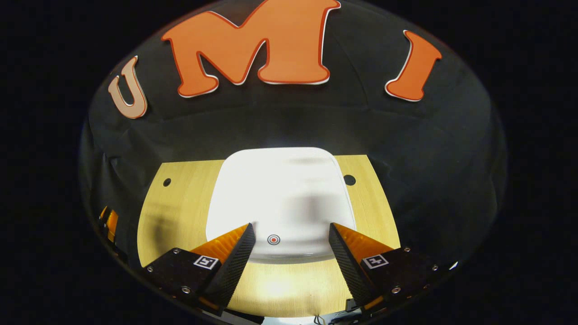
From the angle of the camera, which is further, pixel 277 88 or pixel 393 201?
pixel 393 201

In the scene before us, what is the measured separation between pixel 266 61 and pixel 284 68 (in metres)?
0.040

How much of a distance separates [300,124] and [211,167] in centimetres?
41.6

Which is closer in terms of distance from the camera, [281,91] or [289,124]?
[281,91]

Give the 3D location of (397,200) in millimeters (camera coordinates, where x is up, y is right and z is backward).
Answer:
(-193, 529, -553)

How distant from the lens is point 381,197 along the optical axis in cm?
46.0

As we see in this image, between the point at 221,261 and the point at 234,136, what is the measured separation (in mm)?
417

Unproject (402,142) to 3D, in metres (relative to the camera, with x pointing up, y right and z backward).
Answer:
(0.105, 0.444, -0.440)

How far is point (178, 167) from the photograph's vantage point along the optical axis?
53.9 centimetres

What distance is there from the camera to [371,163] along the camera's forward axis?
0.597m

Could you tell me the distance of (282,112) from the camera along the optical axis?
1.123ft

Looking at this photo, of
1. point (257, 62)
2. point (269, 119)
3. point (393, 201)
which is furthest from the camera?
point (393, 201)

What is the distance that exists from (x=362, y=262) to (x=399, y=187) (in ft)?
2.176

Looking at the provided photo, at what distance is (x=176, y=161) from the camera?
21.70 inches

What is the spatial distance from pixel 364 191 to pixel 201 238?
601 millimetres

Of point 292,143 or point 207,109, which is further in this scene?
point 292,143

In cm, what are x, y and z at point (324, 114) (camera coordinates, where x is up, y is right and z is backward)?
(15.5, 9.2, -35.2)

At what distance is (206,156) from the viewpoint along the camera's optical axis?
52.6 centimetres

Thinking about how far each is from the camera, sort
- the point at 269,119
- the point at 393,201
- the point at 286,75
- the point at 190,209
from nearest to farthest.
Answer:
the point at 286,75 < the point at 269,119 < the point at 190,209 < the point at 393,201

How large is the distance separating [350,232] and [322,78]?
0.305m

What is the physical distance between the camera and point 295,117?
0.362m

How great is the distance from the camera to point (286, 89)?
0.273m

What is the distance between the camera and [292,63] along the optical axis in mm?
210
